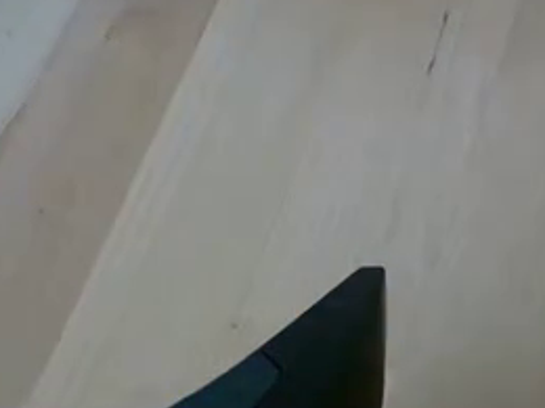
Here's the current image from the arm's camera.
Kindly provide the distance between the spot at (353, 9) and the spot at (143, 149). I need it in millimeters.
77 mm
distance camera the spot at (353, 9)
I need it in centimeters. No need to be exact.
21 cm
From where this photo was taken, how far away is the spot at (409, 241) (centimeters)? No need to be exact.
18 cm
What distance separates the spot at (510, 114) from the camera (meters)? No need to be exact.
0.18 m
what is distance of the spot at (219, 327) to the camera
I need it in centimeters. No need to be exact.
19 cm
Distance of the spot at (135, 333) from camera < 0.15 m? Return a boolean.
false
